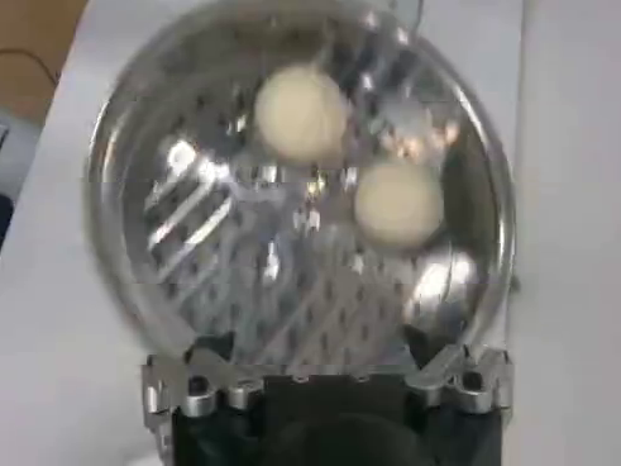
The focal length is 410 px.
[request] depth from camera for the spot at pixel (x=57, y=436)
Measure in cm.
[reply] 39.0 cm
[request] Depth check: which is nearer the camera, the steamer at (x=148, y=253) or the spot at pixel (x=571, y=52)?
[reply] the steamer at (x=148, y=253)
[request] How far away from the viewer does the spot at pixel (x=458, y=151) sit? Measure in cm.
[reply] 33.9 cm
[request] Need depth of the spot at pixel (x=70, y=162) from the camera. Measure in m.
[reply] 0.450 m
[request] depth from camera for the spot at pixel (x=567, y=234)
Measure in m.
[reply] 0.515 m
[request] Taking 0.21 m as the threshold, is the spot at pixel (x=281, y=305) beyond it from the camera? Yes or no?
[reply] yes
